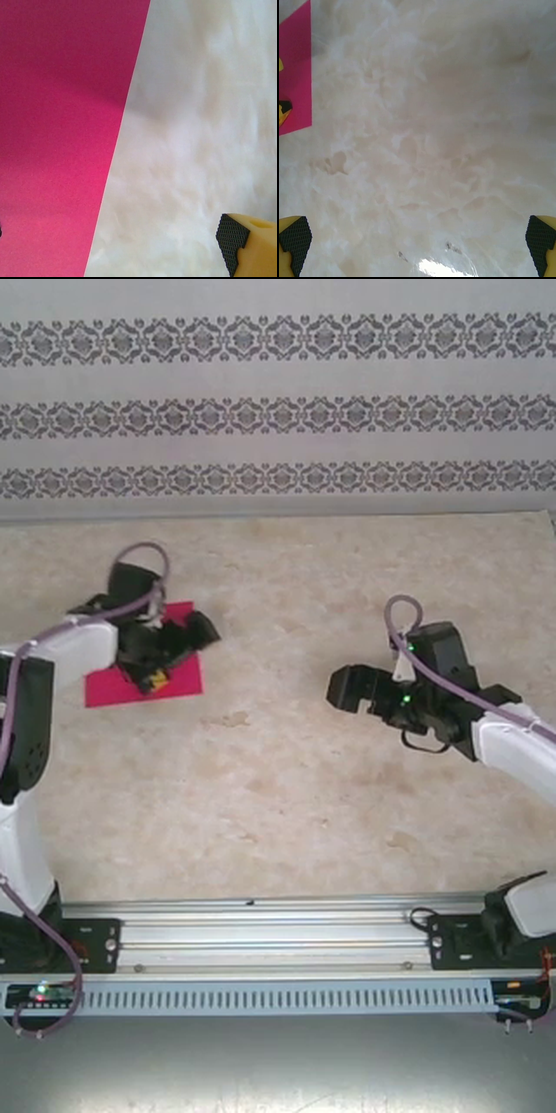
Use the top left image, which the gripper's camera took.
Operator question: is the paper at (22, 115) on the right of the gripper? no
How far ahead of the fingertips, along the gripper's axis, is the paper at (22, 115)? 13 mm
